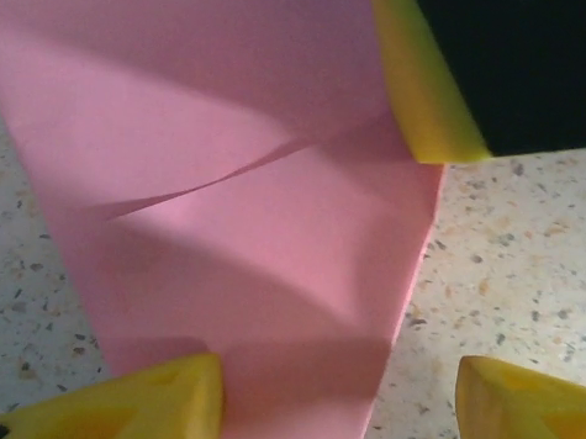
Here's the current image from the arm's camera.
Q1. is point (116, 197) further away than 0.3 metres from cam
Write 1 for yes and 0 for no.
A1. 0

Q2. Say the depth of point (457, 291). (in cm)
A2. The depth of point (457, 291) is 11 centimetres.

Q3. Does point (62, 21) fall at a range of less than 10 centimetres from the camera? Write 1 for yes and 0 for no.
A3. 0

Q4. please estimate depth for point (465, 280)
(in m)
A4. The distance from the camera to point (465, 280) is 0.11 metres.

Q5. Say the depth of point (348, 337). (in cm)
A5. From where the picture was taken, point (348, 337) is about 11 centimetres away.

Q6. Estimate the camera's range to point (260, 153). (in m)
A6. The z-distance from the camera to point (260, 153) is 0.12 metres.

